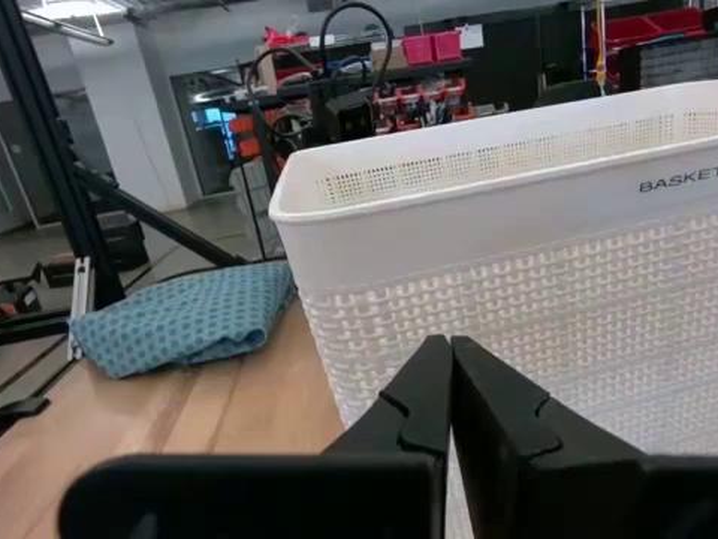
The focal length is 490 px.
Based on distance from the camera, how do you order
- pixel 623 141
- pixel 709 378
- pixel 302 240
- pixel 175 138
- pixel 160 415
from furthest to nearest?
pixel 175 138, pixel 160 415, pixel 623 141, pixel 709 378, pixel 302 240

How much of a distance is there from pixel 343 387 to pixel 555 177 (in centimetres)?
9.4

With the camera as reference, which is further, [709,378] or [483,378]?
[709,378]

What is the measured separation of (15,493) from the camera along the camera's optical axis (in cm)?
41.5

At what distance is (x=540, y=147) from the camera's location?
0.424m

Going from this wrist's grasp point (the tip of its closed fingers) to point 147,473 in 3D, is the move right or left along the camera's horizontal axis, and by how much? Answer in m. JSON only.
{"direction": "left", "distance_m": 0.035}

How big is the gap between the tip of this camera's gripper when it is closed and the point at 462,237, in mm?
46

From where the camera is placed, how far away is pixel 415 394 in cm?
7.3

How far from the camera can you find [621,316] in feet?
0.523

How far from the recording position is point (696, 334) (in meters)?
0.167

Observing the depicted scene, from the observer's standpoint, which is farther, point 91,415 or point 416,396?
point 91,415

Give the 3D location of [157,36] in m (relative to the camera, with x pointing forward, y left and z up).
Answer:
(5.041, 2.020, 2.349)

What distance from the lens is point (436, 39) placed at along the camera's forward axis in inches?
84.11

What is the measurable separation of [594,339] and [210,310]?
481mm

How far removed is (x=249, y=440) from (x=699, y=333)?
350 millimetres

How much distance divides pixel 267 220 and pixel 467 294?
8.567 feet

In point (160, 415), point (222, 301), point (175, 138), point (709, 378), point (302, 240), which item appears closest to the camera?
point (302, 240)

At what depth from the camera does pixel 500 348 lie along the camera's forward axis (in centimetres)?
15.8

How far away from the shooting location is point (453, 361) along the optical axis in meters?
0.088

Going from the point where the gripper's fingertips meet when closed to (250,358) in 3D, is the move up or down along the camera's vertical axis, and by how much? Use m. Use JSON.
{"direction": "down", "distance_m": 0.082}

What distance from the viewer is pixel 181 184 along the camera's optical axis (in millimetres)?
5459

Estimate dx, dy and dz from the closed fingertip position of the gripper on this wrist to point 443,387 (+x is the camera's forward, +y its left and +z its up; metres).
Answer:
(-0.032, 0.006, 0.000)

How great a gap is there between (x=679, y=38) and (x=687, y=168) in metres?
2.599

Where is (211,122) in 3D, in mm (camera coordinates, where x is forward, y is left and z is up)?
(5335, 1570, 1584)

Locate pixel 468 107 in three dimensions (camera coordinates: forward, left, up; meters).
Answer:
(2.275, -0.528, 0.775)

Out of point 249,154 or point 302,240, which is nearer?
point 302,240
